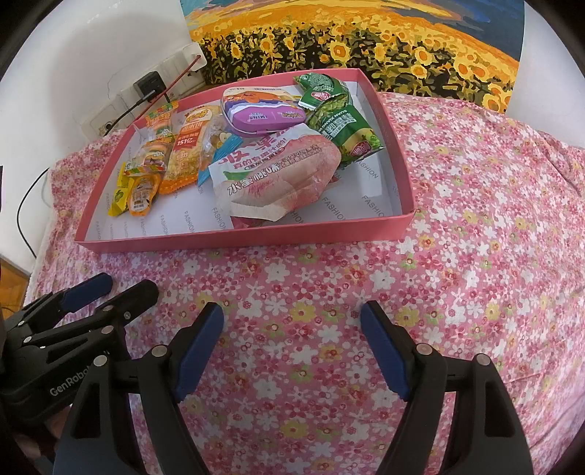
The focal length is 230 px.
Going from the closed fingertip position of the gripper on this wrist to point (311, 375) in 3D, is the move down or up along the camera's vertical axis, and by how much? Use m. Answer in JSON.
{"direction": "down", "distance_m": 0.030}

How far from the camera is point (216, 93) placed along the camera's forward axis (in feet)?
0.632

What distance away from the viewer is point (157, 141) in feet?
0.584

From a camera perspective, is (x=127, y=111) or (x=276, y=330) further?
(x=127, y=111)

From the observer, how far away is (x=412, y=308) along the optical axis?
108 millimetres

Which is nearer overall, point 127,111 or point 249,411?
point 249,411

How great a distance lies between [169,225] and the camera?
0.523 ft

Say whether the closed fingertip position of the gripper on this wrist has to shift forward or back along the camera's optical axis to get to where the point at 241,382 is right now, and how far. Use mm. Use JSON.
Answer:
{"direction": "back", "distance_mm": 26}

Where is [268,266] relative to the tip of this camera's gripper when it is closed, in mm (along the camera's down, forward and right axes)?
(-24, 3, -16)

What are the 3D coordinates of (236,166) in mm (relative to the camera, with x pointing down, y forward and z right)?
(-47, 127, -34)

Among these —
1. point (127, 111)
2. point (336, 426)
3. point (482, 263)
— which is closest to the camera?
point (336, 426)

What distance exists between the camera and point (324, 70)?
0.169 m

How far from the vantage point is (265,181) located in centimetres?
10.8

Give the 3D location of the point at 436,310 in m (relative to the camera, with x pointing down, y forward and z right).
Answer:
(0.037, 0.104, 0.081)

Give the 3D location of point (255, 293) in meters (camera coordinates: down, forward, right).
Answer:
(0.028, 0.125, -0.022)

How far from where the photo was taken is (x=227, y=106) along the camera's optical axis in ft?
0.412

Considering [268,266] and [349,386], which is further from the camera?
[268,266]

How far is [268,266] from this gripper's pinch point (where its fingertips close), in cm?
2.9

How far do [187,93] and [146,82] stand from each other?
12.3 centimetres

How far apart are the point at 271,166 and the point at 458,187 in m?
0.140

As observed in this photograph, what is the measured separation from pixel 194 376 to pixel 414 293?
0.116 meters

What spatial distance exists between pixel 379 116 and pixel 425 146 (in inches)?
2.01

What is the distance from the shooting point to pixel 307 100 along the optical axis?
145 millimetres

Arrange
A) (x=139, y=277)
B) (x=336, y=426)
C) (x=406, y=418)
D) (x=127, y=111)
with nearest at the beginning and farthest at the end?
(x=406, y=418) → (x=336, y=426) → (x=139, y=277) → (x=127, y=111)

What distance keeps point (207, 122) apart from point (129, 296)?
159mm

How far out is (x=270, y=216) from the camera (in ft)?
0.375

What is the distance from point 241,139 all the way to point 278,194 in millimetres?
60
